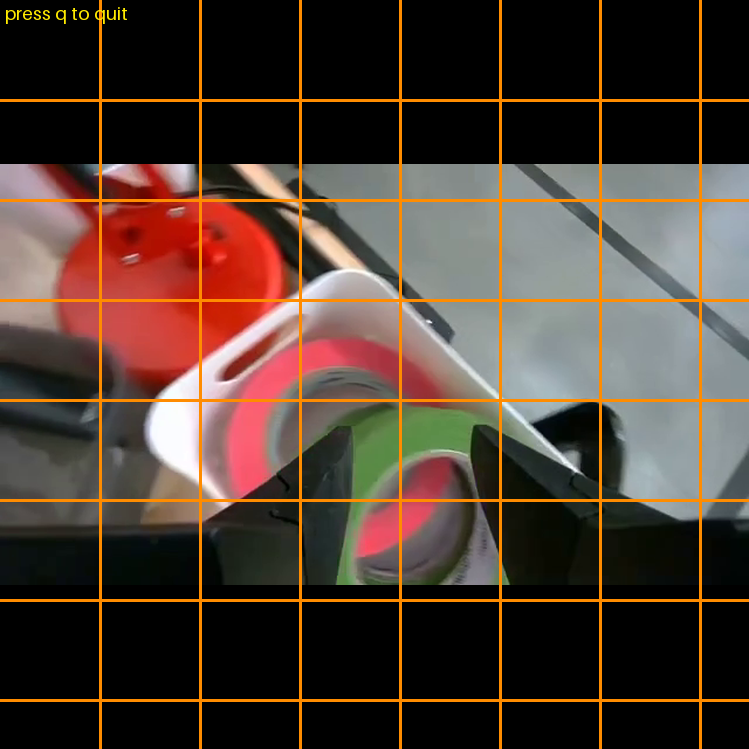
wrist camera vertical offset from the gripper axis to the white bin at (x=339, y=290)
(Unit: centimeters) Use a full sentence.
From the hand camera's perspective, the white bin at (x=339, y=290) is offset from the gripper centerline by 2.4 cm up.
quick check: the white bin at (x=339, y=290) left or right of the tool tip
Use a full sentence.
Relative to my fingers, the white bin at (x=339, y=290) is on my left.
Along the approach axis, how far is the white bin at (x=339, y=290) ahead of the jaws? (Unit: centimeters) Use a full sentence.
The axial distance from the jaws to the white bin at (x=339, y=290) is 12.7 cm.
